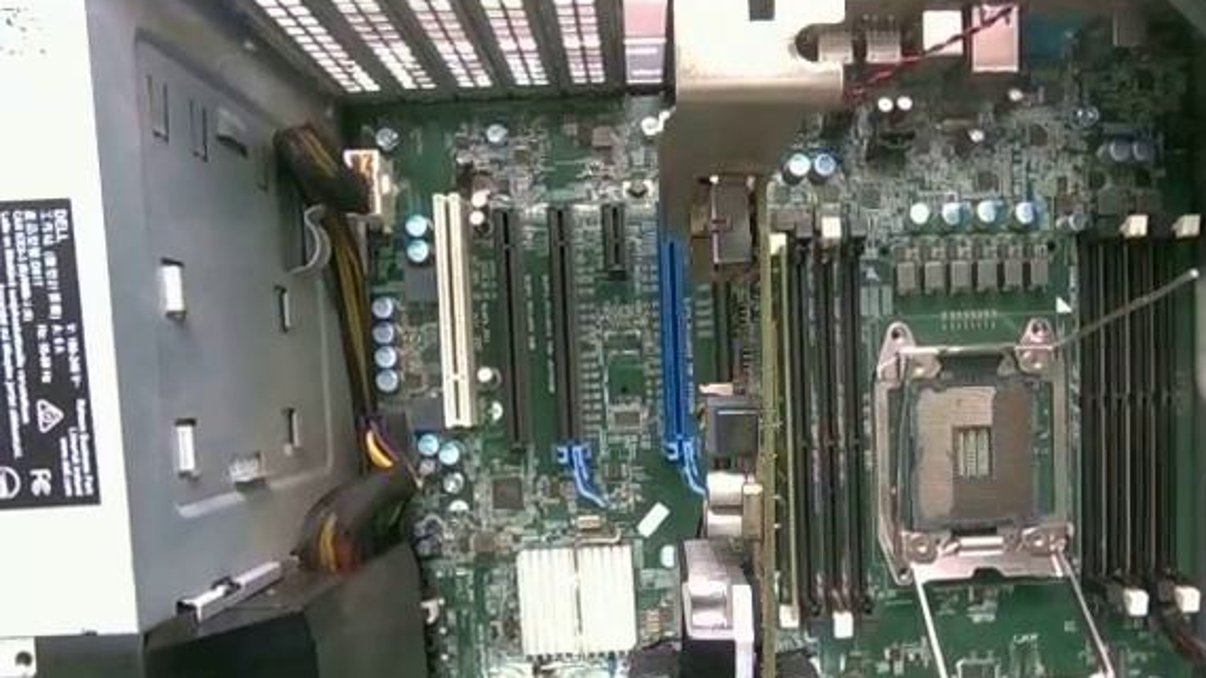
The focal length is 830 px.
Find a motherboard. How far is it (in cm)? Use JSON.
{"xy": [964, 216], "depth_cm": 32.1}
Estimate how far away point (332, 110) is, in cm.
30.1
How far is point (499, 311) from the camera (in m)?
0.317
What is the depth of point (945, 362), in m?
0.322
